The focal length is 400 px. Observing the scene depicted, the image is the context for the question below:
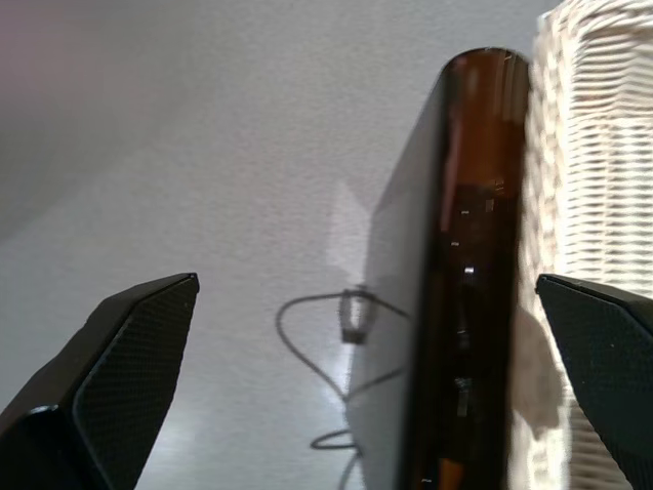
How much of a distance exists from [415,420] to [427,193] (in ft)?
0.412

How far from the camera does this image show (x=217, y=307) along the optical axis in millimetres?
598

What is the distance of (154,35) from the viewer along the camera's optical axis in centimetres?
73.9

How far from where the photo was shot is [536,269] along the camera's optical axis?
15.4cm

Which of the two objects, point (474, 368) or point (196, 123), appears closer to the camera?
point (474, 368)

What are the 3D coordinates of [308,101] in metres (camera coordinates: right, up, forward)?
(-0.030, 0.231, 0.650)

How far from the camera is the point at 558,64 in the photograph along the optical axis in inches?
6.62

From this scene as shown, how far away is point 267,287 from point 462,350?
0.436 meters

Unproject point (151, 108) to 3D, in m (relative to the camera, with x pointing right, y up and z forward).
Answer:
(-0.308, 0.241, 0.701)

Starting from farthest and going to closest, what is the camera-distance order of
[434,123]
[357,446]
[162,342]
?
[357,446], [434,123], [162,342]

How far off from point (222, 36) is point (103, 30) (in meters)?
0.257

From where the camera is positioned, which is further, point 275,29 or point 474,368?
point 275,29

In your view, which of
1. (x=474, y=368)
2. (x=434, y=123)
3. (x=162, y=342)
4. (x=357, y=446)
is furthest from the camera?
(x=357, y=446)

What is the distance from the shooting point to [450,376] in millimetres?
187

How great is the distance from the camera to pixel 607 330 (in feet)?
0.260

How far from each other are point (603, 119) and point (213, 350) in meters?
0.533

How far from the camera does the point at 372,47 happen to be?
65.0 centimetres

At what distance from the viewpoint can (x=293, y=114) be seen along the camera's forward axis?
650mm

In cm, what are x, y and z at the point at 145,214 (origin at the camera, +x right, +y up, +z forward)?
(-29.7, 4.9, 65.4)

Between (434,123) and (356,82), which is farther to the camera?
(356,82)

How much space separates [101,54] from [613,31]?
83.9 centimetres

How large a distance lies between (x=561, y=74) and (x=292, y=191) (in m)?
0.479

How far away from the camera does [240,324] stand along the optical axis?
588 mm
